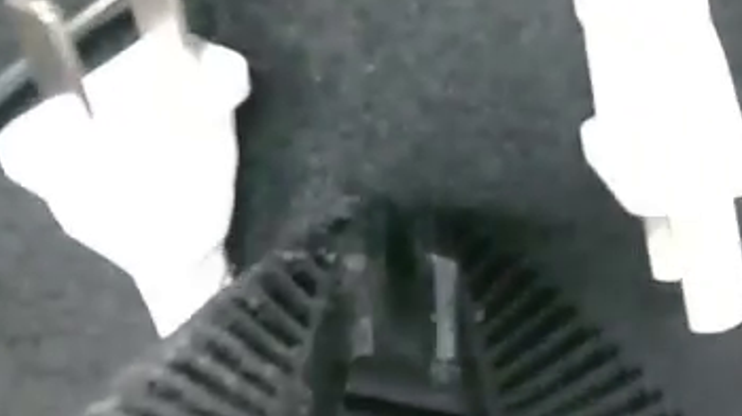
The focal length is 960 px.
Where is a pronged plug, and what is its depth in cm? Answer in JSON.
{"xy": [134, 149], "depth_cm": 9.7}
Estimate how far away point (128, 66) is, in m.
0.10
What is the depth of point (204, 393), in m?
0.09
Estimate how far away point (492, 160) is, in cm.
11.1
